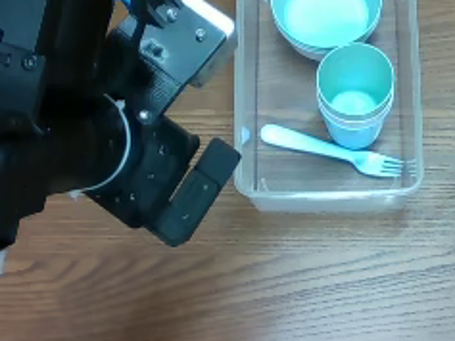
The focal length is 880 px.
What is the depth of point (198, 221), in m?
0.511
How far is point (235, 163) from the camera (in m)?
0.510
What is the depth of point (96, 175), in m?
0.456
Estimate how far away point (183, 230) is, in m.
0.511
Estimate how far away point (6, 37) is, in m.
0.375
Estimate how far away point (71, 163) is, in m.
0.424
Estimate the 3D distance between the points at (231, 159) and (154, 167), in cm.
4.5
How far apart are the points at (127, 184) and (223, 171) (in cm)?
5.5
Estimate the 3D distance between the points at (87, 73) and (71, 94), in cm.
4.7
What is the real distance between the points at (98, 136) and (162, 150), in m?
0.053
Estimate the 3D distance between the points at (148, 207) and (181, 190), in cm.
2.4
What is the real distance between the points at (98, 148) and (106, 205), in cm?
6.6
